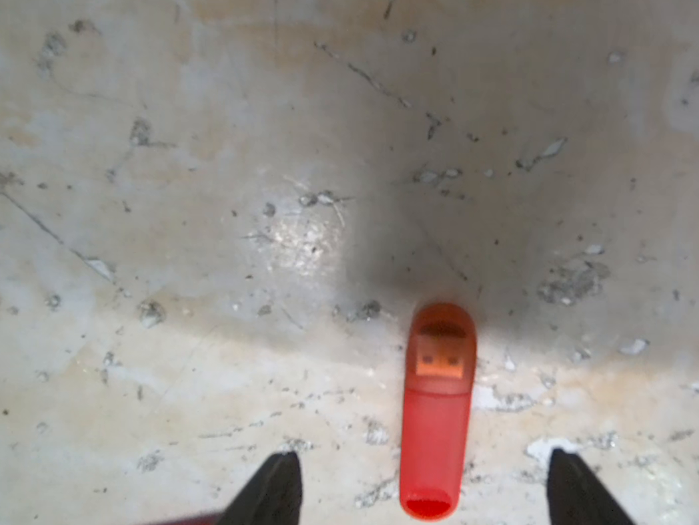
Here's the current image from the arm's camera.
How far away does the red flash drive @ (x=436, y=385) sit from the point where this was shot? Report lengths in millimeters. 109 millimeters
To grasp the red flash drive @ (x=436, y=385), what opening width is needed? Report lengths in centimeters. 1.6 centimeters
